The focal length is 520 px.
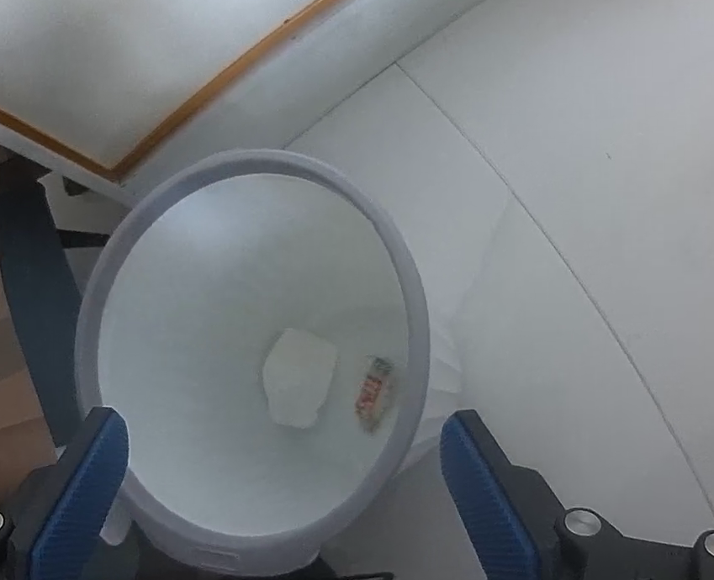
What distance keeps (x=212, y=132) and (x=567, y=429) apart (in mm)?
392

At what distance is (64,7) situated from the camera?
0.27m

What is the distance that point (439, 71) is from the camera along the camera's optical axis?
0.47 metres

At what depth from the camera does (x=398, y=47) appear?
0.47 meters

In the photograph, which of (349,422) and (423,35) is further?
(423,35)

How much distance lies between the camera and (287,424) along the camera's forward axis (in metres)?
0.41

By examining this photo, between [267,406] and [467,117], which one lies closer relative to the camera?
[267,406]

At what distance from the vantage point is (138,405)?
284 millimetres

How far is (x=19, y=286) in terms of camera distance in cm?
32.5

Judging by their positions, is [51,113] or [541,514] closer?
[541,514]

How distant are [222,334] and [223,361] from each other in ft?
0.07

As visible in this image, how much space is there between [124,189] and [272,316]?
196 mm

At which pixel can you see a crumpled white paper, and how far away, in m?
(299, 372), 0.413 m

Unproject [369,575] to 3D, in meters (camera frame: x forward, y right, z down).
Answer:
(0.393, 0.017, 0.241)

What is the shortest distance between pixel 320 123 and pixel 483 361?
0.937ft

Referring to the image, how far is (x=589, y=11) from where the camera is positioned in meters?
0.43

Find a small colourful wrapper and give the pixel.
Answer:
(375,382)

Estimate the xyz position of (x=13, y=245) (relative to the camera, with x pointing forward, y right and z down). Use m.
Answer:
(0.347, -0.272, -0.035)

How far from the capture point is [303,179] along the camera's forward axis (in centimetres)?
24.7
